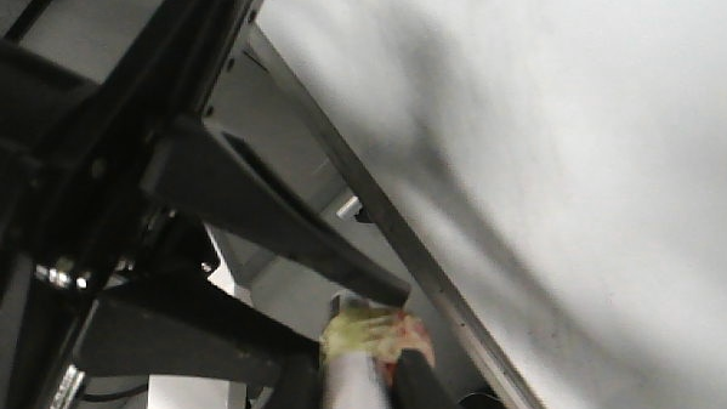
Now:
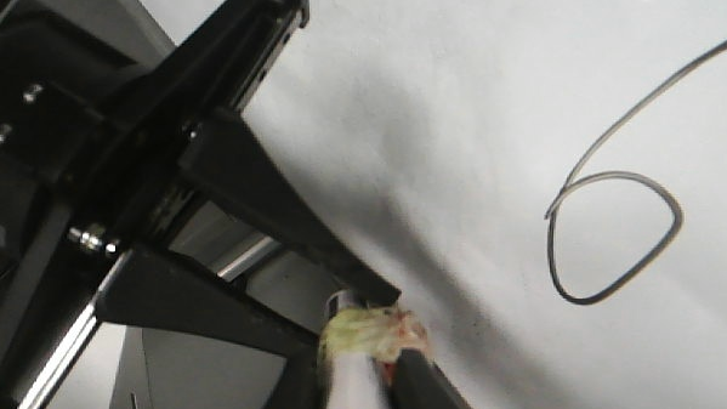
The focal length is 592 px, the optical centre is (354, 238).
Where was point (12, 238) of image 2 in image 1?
moved
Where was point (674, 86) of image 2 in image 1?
out of view
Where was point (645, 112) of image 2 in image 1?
out of view
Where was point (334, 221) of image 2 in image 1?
[395, 184]
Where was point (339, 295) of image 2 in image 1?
on the gripper
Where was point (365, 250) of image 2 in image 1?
[425, 215]
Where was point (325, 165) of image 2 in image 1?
[377, 120]
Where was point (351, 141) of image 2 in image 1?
[397, 91]
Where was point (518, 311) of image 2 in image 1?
[602, 313]
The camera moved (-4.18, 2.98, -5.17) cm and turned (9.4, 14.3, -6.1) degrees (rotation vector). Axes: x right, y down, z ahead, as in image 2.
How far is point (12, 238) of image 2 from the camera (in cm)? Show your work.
In image 1: it moved, so can't triangulate
Estimated depth ≈ 16.9 cm
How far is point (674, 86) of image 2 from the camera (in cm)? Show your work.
In image 1: out of view, so can't triangulate
Estimated depth ≈ 18.2 cm
